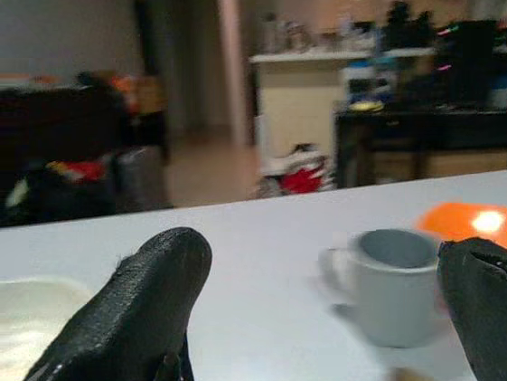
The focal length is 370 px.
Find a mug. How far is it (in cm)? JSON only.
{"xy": [393, 285], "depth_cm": 29.1}
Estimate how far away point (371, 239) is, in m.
0.359
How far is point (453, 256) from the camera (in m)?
0.093
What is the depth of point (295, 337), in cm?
33.9
